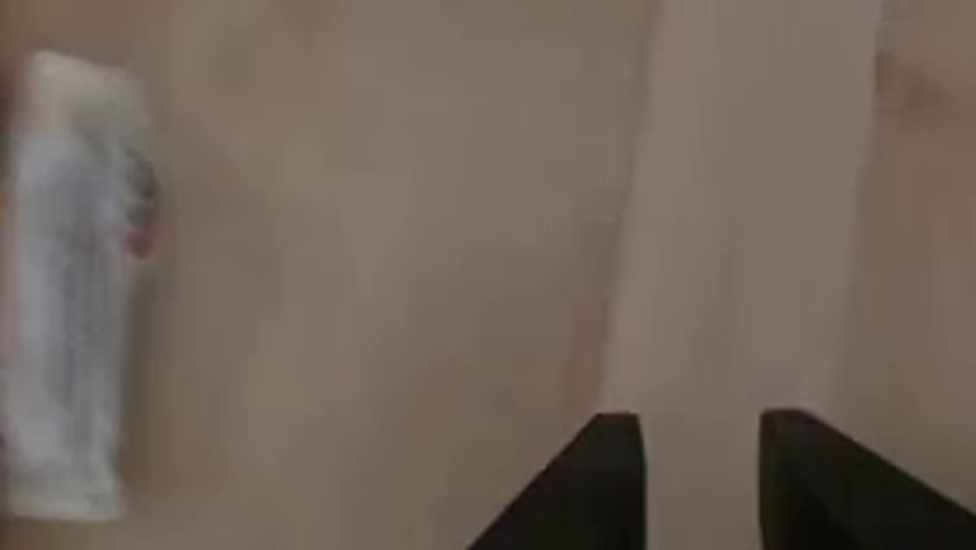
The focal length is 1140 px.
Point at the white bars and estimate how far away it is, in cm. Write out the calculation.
Position in the image: (82, 313)
Endpoints: (44, 521), (91, 64)
Apparent size = √((91 − 44)² + (521 − 64)²) = 459 px
Actual size ≈ 8.4 cm
Depth = focal length × actual size ÷ apparent size = 1140 × 8.4 ÷ 459 = 20.9 cm
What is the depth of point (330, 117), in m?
0.222
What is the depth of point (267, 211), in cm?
21.9
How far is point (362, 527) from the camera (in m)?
0.214
